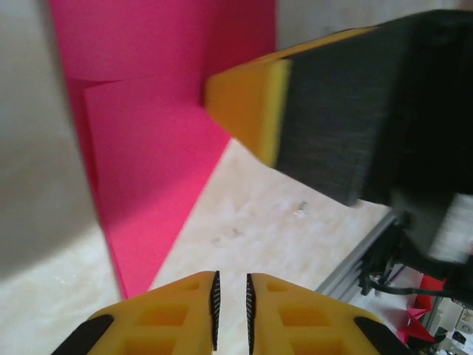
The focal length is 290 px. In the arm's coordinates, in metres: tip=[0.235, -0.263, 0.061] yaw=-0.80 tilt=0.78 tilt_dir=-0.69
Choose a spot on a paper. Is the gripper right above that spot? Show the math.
Paper: at (148, 148)
Spot straight below the gripper: (157, 231)
Gap right in the picture ≈ -0.001 m
Gap up in the picture ≈ 0.037 m
Picture right, in the arm's axes = (cos(yaw), sin(yaw)) = (cos(-0.80), sin(-0.80)) = (0.697, -0.717)
Picture up, in the arm's axes = (-sin(yaw), cos(yaw)) = (0.717, 0.697)
Move = gap right × picture right + gap up × picture up = -0.001 × (0.697, -0.717) + 0.037 × (0.717, 0.697) = (0.026, 0.027) m
New position = tip + move = (0.235, -0.263) + (0.026, 0.027) = (0.261, -0.236) m
Distance to move = √(0.026² + 0.027²) = 0.037 m
Lined up (within 0.02 m)? 0.037 ≥ 0.02, so no
